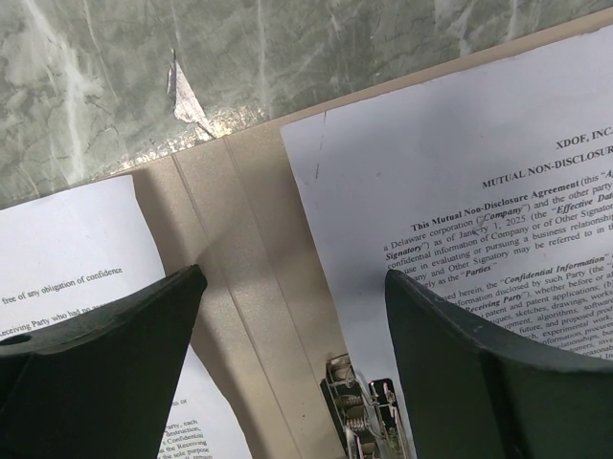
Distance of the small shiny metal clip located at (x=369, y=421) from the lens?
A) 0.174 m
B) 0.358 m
A
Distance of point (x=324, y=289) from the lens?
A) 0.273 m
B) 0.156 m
B
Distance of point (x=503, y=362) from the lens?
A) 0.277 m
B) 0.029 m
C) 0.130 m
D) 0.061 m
D
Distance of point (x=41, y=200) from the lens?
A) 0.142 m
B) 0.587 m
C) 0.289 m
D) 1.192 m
A
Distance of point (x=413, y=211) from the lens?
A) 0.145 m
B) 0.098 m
A
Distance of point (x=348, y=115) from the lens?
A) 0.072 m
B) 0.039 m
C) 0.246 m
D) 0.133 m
D
